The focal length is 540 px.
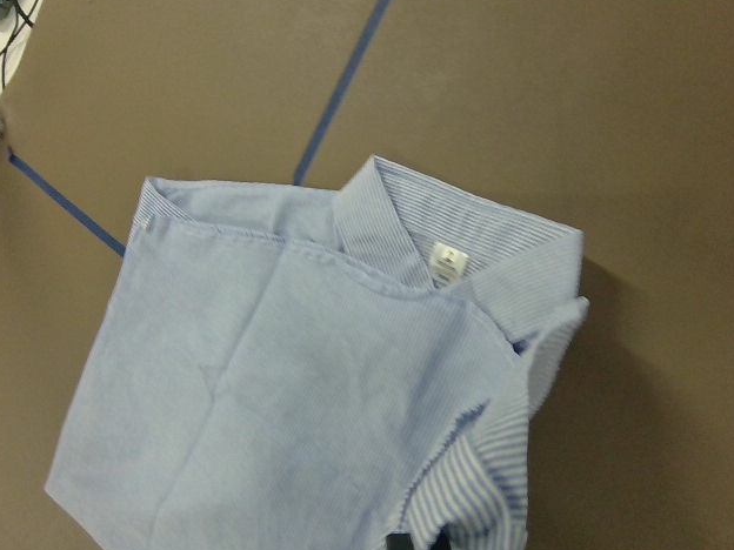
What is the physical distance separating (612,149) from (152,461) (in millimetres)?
417

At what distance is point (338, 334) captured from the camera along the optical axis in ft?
1.271

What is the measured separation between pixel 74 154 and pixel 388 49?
0.344 meters

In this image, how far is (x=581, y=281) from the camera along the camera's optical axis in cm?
31.8

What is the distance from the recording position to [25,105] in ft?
1.909

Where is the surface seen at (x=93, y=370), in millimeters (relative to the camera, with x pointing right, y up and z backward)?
(-250, -88, -498)

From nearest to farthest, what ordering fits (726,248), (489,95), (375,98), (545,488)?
(726,248), (545,488), (489,95), (375,98)

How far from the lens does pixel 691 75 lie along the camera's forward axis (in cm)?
29.9

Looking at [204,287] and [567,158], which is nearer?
[567,158]

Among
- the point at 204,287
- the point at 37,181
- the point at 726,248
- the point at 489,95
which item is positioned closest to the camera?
the point at 726,248

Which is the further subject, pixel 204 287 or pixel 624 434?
pixel 204 287

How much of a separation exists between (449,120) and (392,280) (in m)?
0.113

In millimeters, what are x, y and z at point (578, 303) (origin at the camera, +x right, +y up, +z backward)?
(112, -15, -288)

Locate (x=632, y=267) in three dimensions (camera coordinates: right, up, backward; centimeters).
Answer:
(15.0, 0.4, -30.6)

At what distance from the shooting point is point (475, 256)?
13.21 inches

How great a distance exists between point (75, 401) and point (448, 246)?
0.388 m

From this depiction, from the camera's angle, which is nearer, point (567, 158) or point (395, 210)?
point (567, 158)

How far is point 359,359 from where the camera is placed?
0.378 metres

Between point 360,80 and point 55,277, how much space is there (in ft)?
1.203

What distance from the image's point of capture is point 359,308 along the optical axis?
0.381 metres

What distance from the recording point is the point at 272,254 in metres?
0.404

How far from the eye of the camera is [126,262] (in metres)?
0.488

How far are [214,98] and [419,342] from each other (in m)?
0.270
